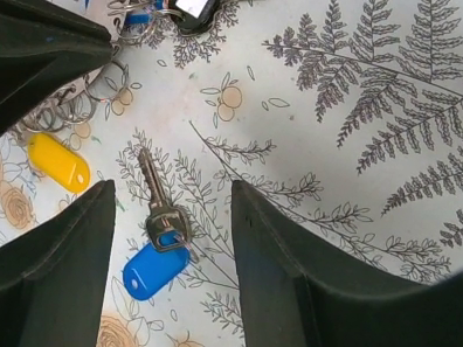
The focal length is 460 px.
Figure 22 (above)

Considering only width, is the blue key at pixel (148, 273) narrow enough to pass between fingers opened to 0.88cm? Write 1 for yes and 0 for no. 0
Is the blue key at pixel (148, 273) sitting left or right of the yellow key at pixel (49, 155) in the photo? right
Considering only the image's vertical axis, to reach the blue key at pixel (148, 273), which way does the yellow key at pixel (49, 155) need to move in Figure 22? down
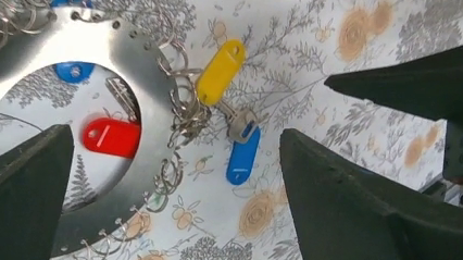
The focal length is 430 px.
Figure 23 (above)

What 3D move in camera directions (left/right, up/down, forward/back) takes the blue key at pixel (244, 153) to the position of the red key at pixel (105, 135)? left 8.9cm; up 2.2cm; back 7.4cm
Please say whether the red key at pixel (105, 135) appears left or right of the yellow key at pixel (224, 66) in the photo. left
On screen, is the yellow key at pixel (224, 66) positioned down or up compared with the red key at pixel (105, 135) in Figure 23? up
